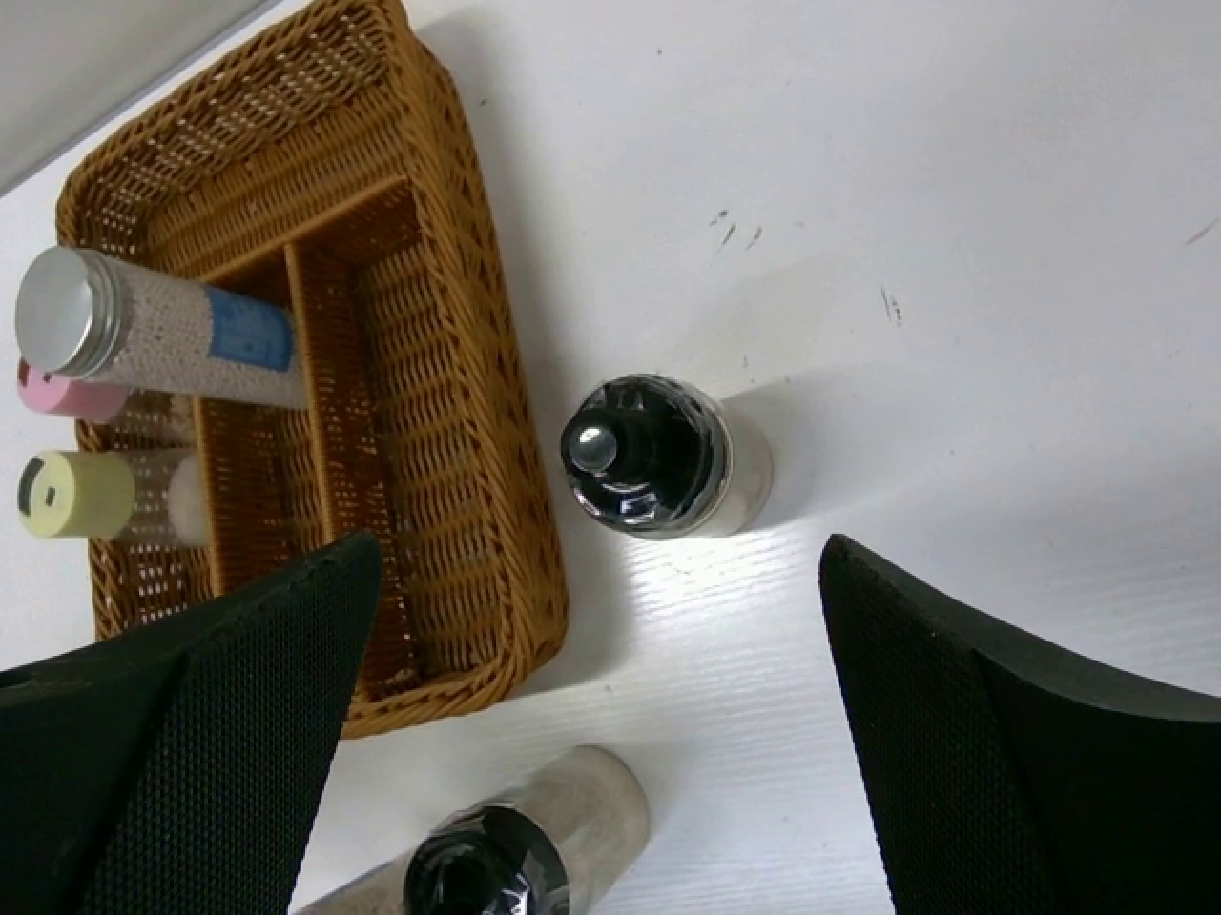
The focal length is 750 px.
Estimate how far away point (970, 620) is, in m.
0.098
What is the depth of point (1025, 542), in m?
0.315
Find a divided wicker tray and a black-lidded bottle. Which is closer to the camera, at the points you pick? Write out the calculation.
Divided wicker tray: at (302, 180), depth ≈ 48.4 cm
Black-lidded bottle: at (662, 462), depth ≈ 25.6 cm
Depths: 25.6 < 48.4
Closer to the camera: black-lidded bottle
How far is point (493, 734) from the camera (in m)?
0.405
